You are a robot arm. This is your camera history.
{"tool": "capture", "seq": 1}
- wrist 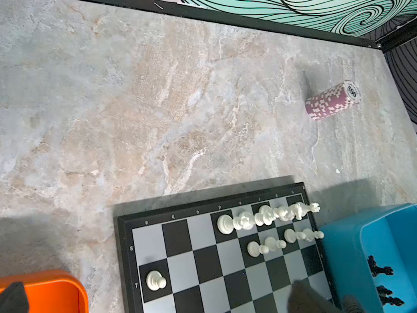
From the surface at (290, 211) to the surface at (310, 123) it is 19.1 cm.
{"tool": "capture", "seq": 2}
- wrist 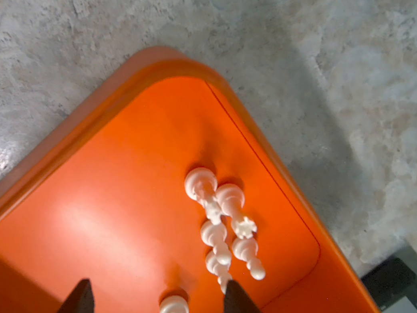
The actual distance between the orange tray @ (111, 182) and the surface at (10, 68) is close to 7.2 cm.
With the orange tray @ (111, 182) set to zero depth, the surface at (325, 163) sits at 3.9 cm.
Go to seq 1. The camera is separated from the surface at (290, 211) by 37.4 cm.
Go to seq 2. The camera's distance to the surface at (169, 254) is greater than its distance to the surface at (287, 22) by 3.4 cm.
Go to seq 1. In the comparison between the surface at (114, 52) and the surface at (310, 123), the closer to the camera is the surface at (114, 52).
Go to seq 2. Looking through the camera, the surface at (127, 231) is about 15.8 cm away.
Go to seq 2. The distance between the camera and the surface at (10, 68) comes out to 10.8 cm.
